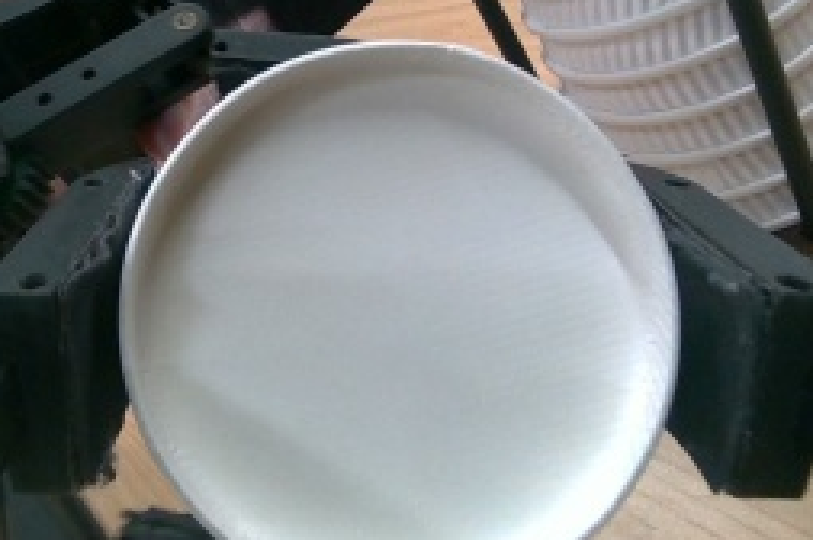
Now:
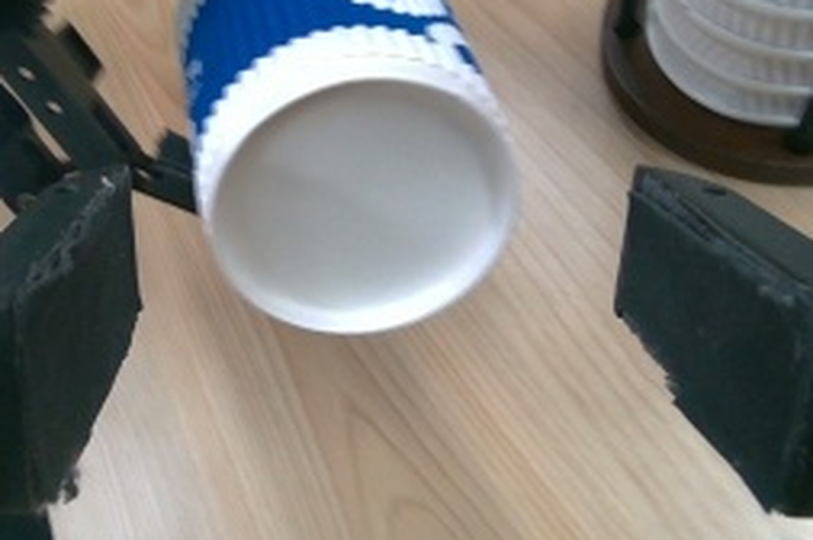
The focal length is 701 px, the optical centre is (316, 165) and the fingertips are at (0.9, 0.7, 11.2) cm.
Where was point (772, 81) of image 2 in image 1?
[745, 181]
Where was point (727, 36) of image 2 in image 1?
[677, 159]
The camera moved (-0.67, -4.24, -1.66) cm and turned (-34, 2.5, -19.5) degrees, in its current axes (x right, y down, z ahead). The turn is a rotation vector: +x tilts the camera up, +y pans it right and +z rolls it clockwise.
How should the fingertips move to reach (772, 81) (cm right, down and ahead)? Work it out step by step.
In image 1: (745, 181)
Lens distortion: small
Corrected for the turn = (745, 181) rotated by (34, -2.5, 19.5) degrees = (790, -102)
Parallax in y = -102 - 81 = -183 px
Pixels from centre = -102 - 165 = -267 px
Depth = (focal length * move down - pixels from centre * move ahead) / parallax = (701 * (-4.24) - (-267) * (-1.66)) / (-183) = (-2972.24 - 443.22) / (-183) = -3415.46 / (-183) = 18.7 cm
Right of the camera = (x - centre x) * depth / focal length = (772 - 316) * 18.7 / 701 = 12.2 cm
Down from the camera = (y - centre y) * depth / focal length = (81 - 165) * 18.7 / 701 = -2.2 cm
Offset = (right, down, depth) - fingertips = (12.2, -2.2, 18.7) - (0.9, 0.7, 11.2) = (11.3, -2.9, 7.5) cm
Between the fingers? no
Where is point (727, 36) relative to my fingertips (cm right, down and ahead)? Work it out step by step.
In image 1: (677, 159)
Lens distortion: small
Corrected for the turn = (677, 159) rotated by (34, -2.5, 19.5) degrees = (743, -153)
Parallax in y = -153 - 36 = -189 px
Pixels from centre = -153 - 165 = -318 px
Depth = (focal length * move down - pixels from centre * move ahead) / parallax = (701 * (-4.24) - (-318) * (-1.66)) / (-189) = (-2972.24 - 527.88) / (-189) = -3500.12 / (-189) = 18.5 cm
Right of the camera: about 11.0 cm
Down from the camera: about -3.4 cm
Offset = (right, down, depth) - fingertips = (11.0, -3.4, 18.5) - (0.9, 0.7, 11.2) = (10.1, -4.1, 7.3) cm
Between the fingers? no
